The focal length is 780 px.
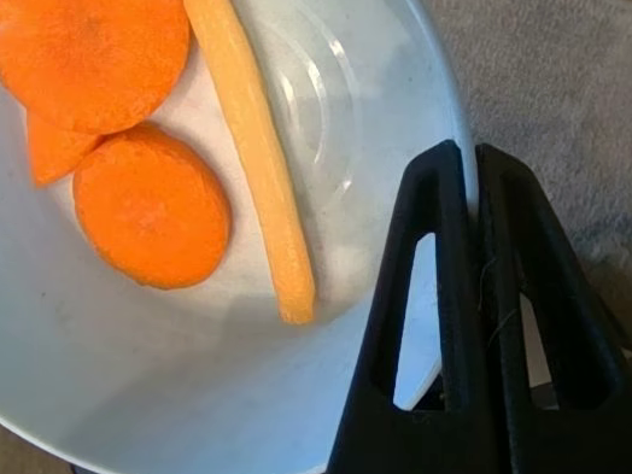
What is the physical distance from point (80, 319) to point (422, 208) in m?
0.090

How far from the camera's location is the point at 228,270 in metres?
0.176

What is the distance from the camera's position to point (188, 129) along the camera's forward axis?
166 mm

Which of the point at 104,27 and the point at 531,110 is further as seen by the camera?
the point at 531,110

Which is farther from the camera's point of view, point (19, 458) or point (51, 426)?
point (19, 458)

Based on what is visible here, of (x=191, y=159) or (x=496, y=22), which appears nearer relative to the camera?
(x=191, y=159)

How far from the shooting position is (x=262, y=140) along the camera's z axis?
153mm

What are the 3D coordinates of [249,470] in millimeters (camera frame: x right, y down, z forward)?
(-12, 43, 149)

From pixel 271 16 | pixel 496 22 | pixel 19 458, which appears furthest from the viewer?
pixel 19 458

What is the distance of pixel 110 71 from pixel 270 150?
35 mm

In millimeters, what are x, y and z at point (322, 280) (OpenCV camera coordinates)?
(2, 9, 169)

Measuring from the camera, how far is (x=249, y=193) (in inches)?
6.59

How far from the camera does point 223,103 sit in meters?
0.153

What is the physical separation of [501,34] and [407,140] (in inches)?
24.44

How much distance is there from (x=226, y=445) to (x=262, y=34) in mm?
80

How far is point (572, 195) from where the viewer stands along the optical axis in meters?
0.762

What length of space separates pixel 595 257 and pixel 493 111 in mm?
187

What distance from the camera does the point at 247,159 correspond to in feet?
0.511

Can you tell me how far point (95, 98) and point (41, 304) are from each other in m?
0.045

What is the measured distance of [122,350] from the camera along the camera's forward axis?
0.565ft

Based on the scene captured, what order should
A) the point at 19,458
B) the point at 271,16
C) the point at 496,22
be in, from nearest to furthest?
1. the point at 271,16
2. the point at 496,22
3. the point at 19,458

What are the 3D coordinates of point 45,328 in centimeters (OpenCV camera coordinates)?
(-5.5, 1.9, 16.9)

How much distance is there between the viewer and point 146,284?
17.9 centimetres
